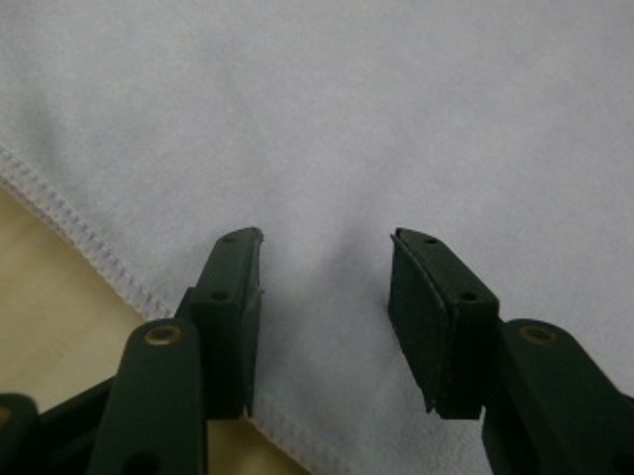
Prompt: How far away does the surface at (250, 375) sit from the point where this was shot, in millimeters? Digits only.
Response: 83

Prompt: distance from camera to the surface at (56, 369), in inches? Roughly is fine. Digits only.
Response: 4

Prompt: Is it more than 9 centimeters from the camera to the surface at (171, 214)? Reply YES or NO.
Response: YES

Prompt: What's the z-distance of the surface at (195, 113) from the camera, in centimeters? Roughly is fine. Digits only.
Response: 13

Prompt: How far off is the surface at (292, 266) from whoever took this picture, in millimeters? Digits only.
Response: 120

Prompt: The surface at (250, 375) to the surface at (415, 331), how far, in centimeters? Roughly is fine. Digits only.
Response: 3

